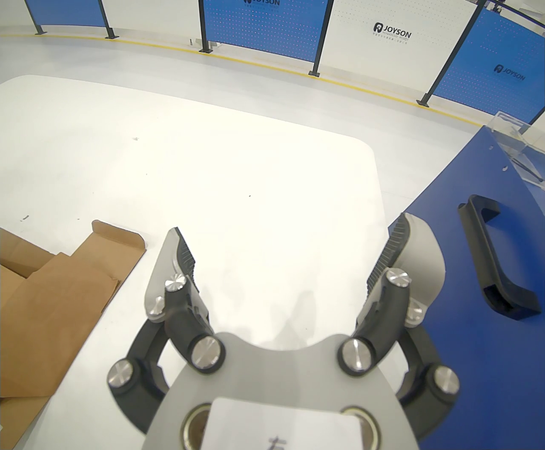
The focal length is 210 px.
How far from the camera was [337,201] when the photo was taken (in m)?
0.36

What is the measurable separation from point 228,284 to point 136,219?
6.41 inches

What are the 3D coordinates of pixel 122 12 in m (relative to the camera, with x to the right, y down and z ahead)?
(-2.231, -2.786, 2.414)

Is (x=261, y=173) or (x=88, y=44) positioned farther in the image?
(x=88, y=44)

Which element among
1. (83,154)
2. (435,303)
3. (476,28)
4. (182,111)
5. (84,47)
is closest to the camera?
(435,303)

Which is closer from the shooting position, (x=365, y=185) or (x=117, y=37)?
(x=365, y=185)

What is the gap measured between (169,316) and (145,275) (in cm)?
20.2

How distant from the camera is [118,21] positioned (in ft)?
8.22

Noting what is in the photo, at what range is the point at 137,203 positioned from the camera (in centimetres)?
28.9

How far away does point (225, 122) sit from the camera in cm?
44.9

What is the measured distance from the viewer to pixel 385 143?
1888 millimetres

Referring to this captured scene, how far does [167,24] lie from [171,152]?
3.53 m

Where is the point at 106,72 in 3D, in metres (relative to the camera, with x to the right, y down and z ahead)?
(-1.994, -1.603, 2.040)

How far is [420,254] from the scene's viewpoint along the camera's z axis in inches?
3.07

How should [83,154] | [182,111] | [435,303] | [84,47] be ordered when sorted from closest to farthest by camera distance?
[435,303]
[83,154]
[182,111]
[84,47]

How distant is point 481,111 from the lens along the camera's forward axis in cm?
245.6

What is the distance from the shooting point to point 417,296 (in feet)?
0.25

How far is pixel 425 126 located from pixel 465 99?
0.78 metres

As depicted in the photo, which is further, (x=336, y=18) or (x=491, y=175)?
(x=336, y=18)

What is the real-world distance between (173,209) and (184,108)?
0.981ft

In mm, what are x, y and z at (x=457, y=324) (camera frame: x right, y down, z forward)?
(175, 109, 201)

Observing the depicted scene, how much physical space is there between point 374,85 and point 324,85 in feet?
2.15

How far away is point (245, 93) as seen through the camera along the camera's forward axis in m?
2.12
